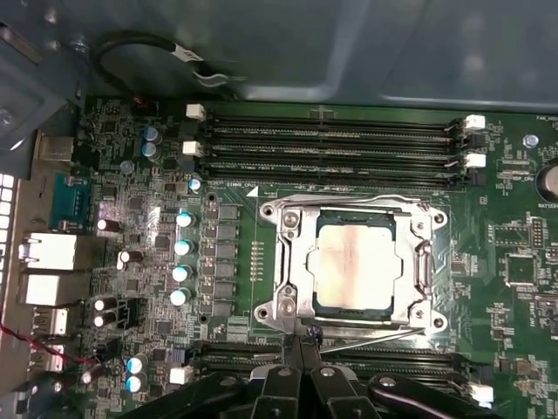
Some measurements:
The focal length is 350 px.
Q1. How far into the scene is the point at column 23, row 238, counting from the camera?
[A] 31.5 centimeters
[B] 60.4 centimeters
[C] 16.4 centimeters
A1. C

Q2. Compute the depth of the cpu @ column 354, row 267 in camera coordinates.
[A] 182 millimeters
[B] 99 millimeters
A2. A

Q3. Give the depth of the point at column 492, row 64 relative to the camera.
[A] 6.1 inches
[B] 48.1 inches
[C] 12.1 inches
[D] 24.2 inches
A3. A

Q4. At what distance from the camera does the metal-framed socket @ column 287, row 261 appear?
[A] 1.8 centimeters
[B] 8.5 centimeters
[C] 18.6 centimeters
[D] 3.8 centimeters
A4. C

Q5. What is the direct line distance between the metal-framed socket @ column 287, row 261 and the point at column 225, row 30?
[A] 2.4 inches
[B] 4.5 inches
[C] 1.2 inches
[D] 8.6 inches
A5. B

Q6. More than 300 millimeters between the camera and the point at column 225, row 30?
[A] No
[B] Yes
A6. A

